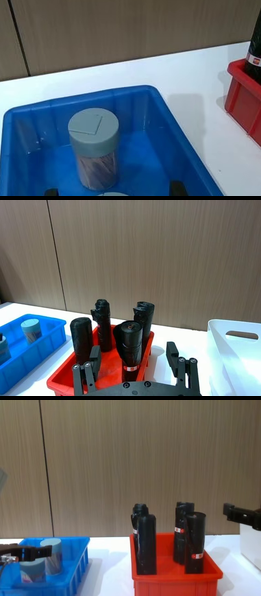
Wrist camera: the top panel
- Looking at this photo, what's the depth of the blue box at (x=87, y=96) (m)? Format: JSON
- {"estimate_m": 0.312}
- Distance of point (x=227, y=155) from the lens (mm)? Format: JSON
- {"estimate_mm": 342}
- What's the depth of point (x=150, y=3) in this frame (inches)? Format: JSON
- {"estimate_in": 18.5}
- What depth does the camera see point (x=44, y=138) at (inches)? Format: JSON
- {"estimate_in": 12.6}
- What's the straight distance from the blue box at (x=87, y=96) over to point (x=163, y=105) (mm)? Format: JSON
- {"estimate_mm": 86}
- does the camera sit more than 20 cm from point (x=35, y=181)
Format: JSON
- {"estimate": true}
